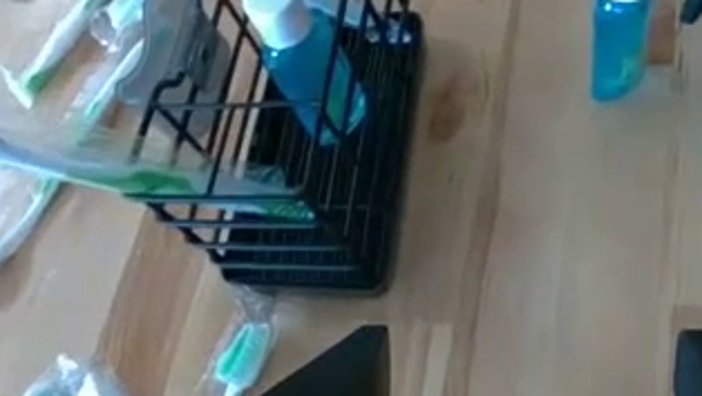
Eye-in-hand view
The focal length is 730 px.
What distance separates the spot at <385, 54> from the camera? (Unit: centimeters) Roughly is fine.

Approximately 38 cm

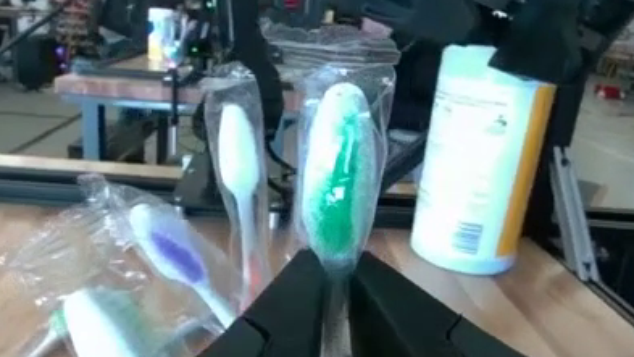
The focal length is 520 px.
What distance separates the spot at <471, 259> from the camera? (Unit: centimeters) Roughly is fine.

Approximately 51 cm

